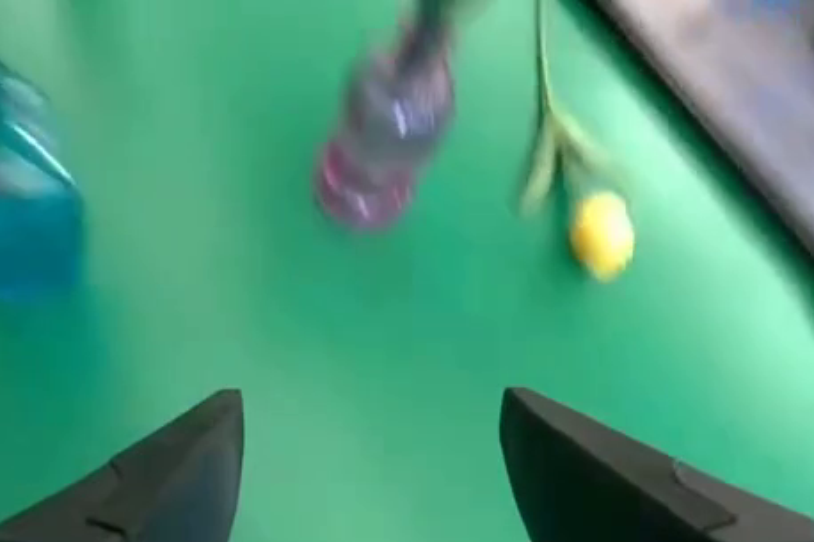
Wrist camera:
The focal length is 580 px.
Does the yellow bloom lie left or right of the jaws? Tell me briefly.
To line up with the yellow bloom, the gripper must shift right.
